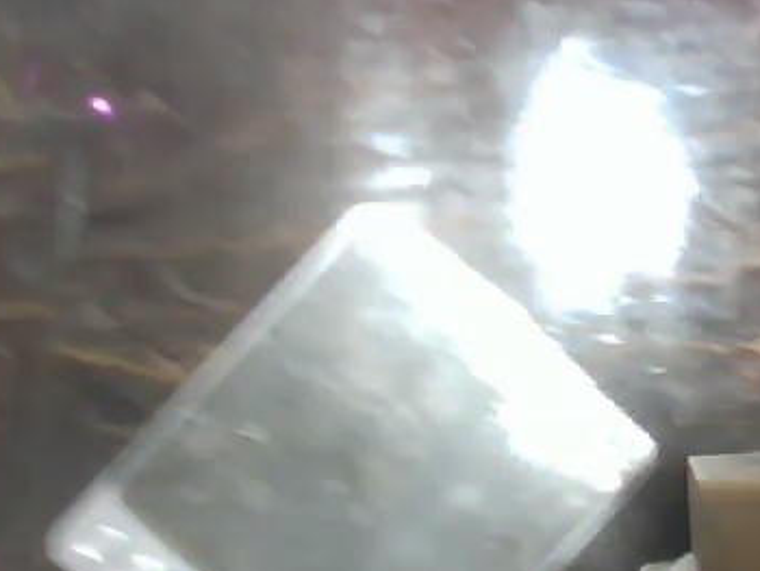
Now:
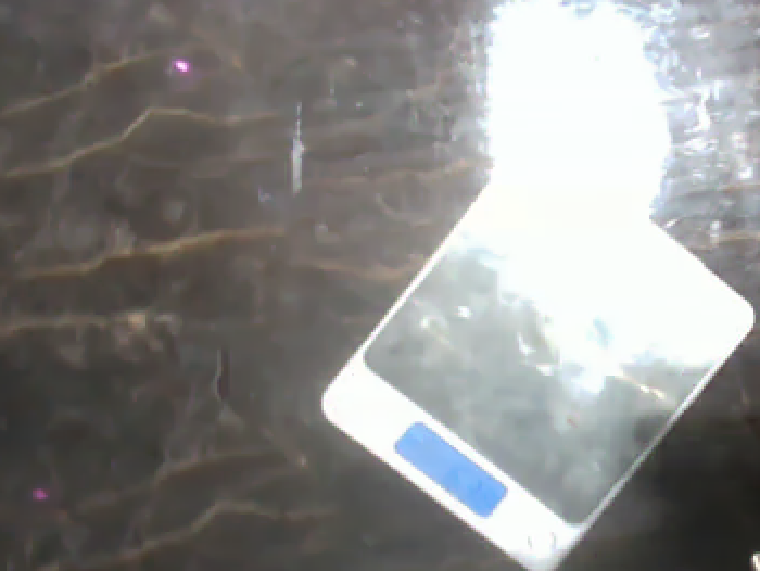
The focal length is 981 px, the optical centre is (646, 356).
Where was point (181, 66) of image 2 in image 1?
out of view
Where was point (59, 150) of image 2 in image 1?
out of view
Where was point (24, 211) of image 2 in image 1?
out of view
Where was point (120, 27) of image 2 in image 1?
out of view
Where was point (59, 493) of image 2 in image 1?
out of view
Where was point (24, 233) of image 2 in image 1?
out of view
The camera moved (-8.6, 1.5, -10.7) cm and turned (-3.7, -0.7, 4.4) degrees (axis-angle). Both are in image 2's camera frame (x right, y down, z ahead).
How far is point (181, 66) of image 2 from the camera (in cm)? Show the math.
Match in image 1: out of view, so can't triangulate
Depth ≈ 35.1 cm
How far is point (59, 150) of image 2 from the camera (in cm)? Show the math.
Match in image 1: out of view, so can't triangulate
Depth ≈ 35.3 cm
